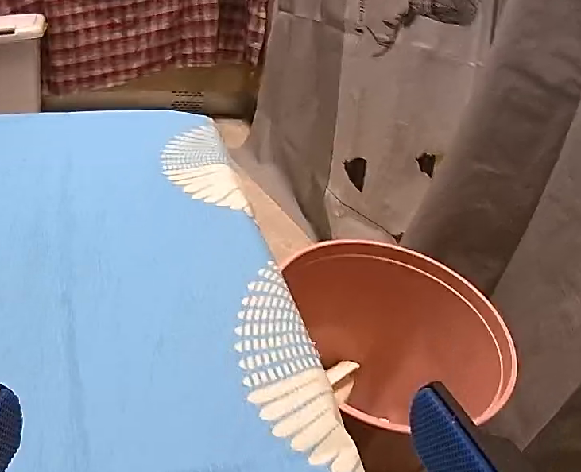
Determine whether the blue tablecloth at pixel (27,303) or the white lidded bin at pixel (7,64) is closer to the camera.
the blue tablecloth
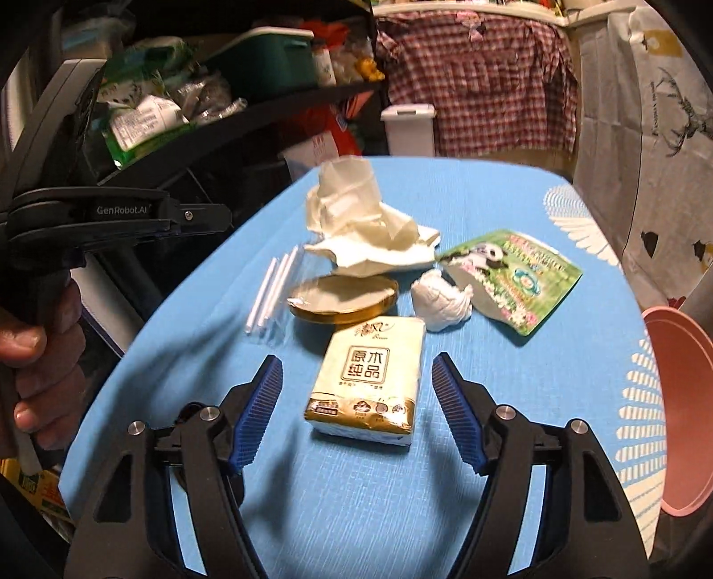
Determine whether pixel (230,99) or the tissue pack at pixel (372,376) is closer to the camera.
the tissue pack at pixel (372,376)
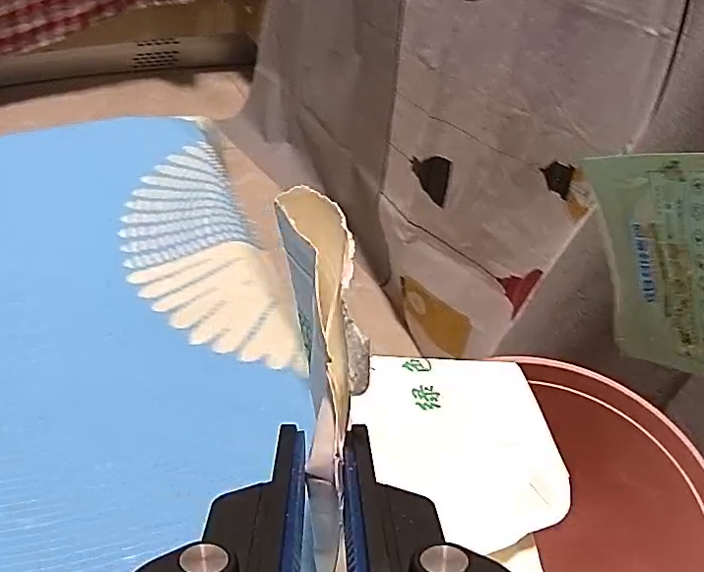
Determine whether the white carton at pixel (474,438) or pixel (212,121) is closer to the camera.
the white carton at pixel (474,438)
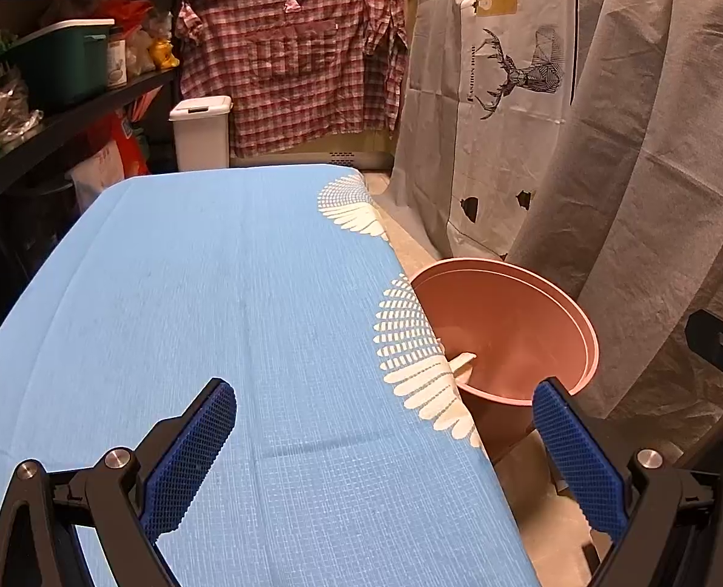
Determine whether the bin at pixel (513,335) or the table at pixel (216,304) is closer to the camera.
the table
